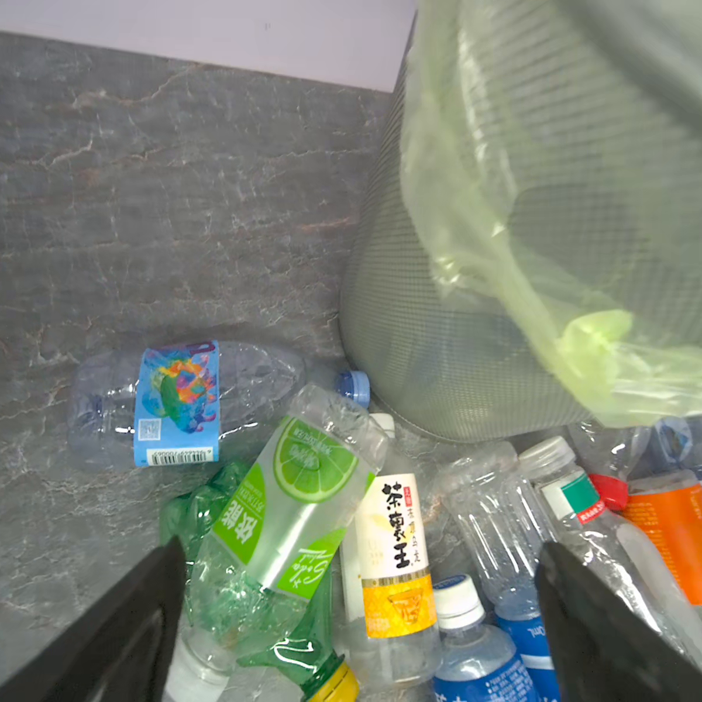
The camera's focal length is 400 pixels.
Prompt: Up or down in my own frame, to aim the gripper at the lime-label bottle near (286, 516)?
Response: Shift down.

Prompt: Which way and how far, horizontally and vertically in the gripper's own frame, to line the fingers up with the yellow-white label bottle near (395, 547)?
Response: It's 3.0 cm right and 12.8 cm down.

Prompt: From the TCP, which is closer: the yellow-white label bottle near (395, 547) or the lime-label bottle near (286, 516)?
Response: The lime-label bottle is the closer one.

